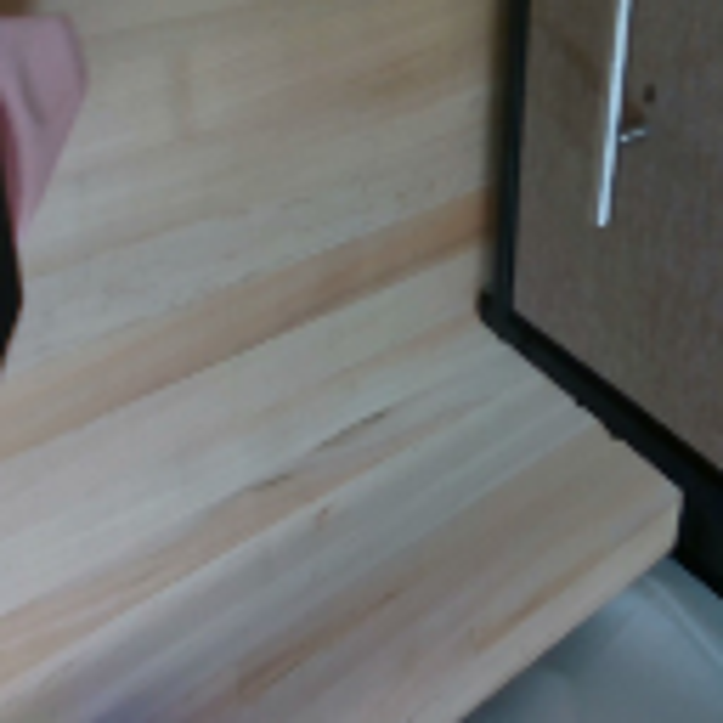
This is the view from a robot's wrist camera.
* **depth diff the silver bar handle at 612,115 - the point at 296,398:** -76 mm
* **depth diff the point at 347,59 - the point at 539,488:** -217 mm
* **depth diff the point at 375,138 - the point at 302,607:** -76 mm
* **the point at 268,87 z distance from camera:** 417 mm
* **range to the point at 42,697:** 445 mm
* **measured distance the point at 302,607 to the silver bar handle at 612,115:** 341 mm
